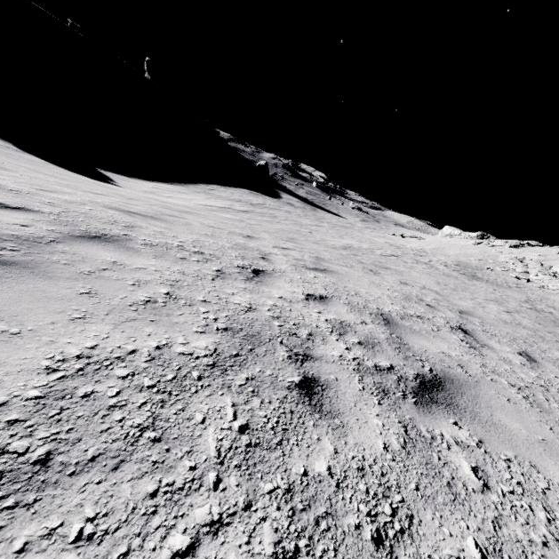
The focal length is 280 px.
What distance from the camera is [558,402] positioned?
3488 mm

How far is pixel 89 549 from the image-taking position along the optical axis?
32.9 inches

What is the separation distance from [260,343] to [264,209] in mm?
29834

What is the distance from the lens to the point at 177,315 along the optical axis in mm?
2310

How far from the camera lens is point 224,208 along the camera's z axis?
23609 mm

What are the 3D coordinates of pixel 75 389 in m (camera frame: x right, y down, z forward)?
(-0.95, 0.51, 1.32)

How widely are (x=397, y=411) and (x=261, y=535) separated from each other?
1425 mm

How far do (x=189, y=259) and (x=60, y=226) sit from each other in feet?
4.98

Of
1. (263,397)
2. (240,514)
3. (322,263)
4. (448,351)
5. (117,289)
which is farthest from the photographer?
(322,263)

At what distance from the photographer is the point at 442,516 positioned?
1377 millimetres

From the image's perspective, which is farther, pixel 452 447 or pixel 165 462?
pixel 452 447

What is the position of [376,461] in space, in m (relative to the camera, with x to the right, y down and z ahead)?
(0.54, 1.01, 1.57)

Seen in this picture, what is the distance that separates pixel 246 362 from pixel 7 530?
1.34 m

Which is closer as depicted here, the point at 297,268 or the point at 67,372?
the point at 67,372

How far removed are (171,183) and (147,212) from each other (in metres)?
28.3

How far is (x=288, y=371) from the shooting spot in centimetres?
211

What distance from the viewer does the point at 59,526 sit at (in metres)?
0.86

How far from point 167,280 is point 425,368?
2892mm

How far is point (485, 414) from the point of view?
2524 mm

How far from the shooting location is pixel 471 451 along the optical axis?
195 centimetres

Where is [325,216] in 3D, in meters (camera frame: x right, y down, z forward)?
(8.71, -11.88, 53.43)

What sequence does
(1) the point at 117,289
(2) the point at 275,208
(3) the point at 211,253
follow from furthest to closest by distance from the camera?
(2) the point at 275,208 > (3) the point at 211,253 > (1) the point at 117,289
